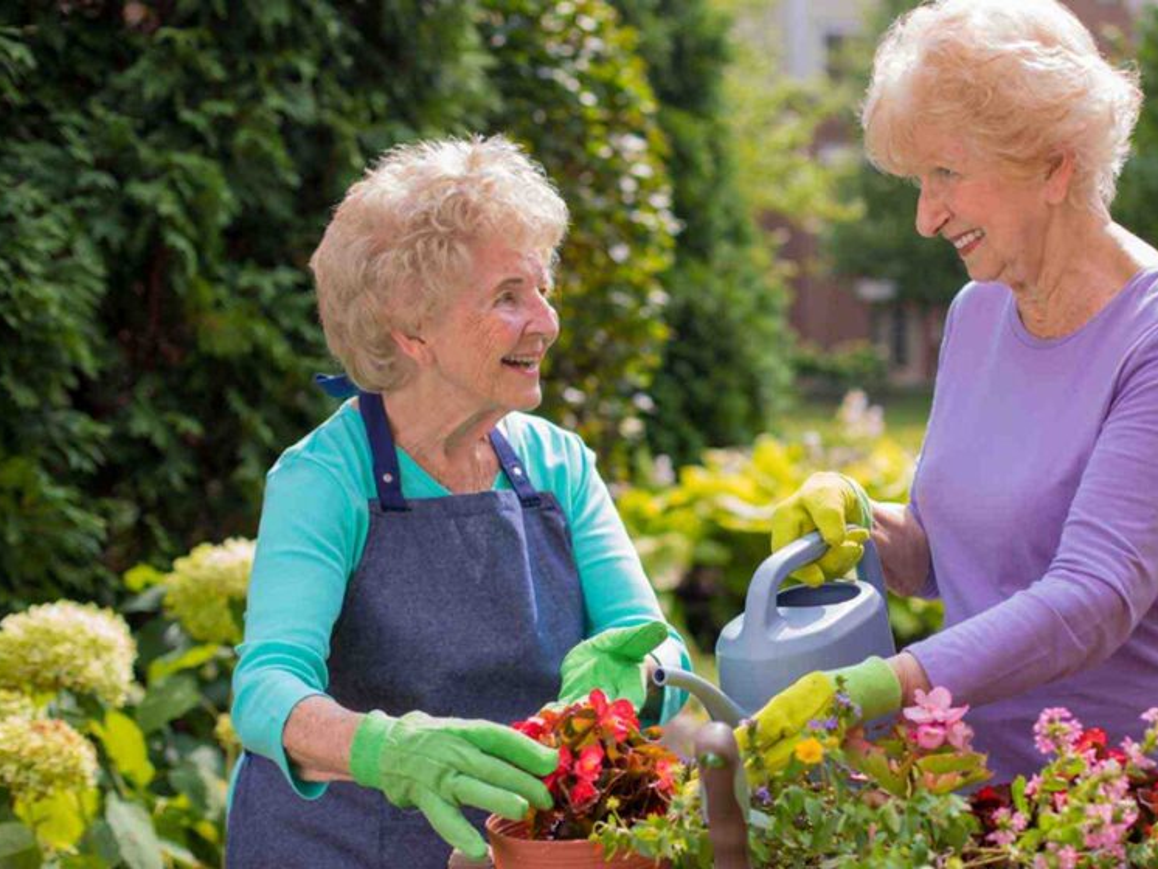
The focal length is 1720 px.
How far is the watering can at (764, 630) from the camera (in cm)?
187.8
